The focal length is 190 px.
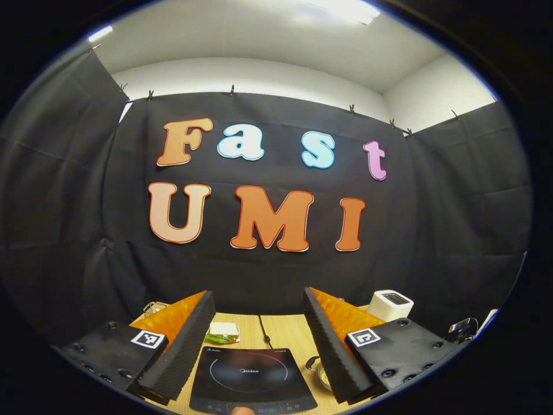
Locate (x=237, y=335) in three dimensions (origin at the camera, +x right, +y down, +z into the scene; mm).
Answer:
(-122, 522, 502)

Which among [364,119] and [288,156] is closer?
[288,156]

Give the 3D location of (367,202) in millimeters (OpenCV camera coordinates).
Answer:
(495, -30, 917)

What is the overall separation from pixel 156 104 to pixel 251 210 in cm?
95.2

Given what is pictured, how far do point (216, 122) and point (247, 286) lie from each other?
93.8 centimetres

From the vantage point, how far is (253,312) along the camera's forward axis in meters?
0.773

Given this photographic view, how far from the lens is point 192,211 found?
2.466 ft

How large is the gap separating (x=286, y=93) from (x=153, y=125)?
131.5 centimetres

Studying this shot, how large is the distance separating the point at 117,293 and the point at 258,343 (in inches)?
28.74

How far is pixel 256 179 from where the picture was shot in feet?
2.669

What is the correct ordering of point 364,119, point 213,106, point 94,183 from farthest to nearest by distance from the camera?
point 364,119 > point 213,106 > point 94,183

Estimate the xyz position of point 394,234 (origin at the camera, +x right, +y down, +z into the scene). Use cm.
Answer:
(71.9, 17.7, 93.6)

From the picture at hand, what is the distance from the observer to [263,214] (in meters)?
0.796

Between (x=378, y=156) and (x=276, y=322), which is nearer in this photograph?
(x=276, y=322)

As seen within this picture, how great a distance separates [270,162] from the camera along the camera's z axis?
843 millimetres

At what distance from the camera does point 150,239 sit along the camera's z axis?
2.349ft

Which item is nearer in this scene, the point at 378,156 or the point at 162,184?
the point at 162,184

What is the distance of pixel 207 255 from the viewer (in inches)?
29.67

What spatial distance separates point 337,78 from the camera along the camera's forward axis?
168.4 cm

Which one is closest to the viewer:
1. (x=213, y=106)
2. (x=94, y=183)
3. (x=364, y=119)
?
(x=94, y=183)

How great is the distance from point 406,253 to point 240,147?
1.223 m

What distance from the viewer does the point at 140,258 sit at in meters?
0.697

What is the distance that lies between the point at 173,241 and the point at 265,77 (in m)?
1.911
